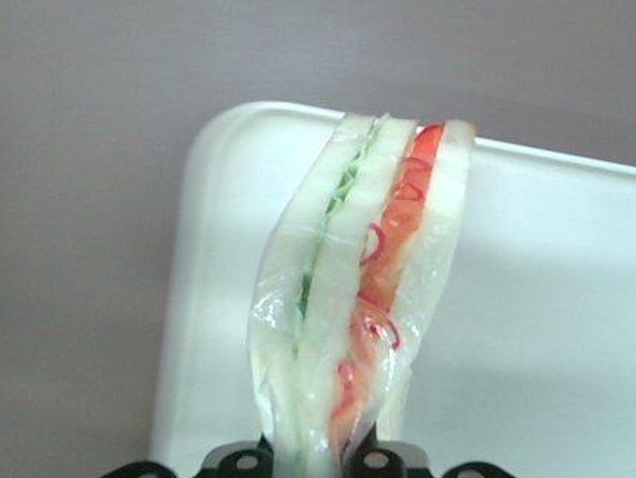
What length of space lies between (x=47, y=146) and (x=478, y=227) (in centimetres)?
20.1

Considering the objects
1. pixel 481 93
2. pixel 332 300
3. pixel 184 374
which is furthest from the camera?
pixel 184 374

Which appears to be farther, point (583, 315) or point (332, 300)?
point (583, 315)

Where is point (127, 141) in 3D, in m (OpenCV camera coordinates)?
(-0.087, -0.044, 0.269)

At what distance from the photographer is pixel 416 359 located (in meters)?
0.267

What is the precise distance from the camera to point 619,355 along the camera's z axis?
259 mm

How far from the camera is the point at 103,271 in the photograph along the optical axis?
27.8 cm

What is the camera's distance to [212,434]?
0.920 feet

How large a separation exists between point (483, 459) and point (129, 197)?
21.0 cm

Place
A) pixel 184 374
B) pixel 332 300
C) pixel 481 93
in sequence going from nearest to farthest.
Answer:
1. pixel 332 300
2. pixel 481 93
3. pixel 184 374

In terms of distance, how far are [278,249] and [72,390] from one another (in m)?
0.192

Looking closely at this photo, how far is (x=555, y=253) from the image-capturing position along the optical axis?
0.838 ft

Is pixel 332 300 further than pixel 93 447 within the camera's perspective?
No

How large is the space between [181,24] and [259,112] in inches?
2.06

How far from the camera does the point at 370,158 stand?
0.517 ft

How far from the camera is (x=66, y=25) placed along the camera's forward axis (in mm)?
265

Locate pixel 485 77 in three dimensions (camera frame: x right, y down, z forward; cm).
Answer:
(7.6, -7.3, 25.1)

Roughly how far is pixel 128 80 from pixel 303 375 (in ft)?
0.624

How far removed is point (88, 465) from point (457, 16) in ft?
0.907

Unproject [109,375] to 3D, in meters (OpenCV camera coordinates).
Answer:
(-0.099, 0.066, 0.284)

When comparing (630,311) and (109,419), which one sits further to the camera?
(109,419)

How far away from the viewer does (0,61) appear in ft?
0.883

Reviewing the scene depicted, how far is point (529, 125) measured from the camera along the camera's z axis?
252 millimetres
